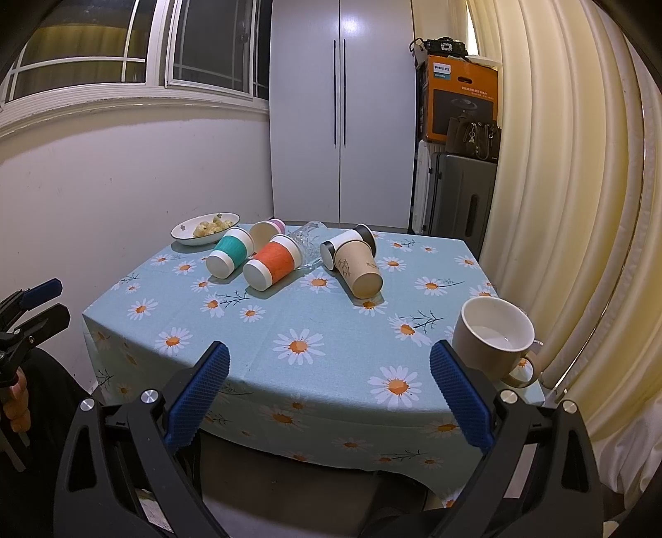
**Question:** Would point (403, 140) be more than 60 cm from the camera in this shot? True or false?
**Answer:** true

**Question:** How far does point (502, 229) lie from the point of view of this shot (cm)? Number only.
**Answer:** 103.5

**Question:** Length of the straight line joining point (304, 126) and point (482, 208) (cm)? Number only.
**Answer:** 123.6

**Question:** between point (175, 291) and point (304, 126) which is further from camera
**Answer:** point (304, 126)

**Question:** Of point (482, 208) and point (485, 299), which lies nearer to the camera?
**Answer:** point (485, 299)

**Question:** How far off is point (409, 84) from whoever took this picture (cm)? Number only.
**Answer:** 123.6

